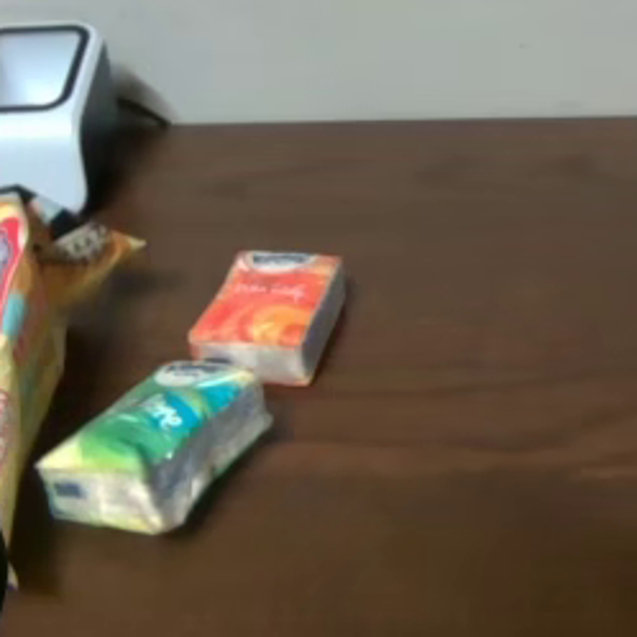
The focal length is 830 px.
Operator: Would the teal packet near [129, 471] be narrow enough to fit between fingers spread 10 cm apart? Answer yes or no.
Robot: yes
Operator: Which side of the image should the teal packet move toward to become horizontally centred?
Robot: right
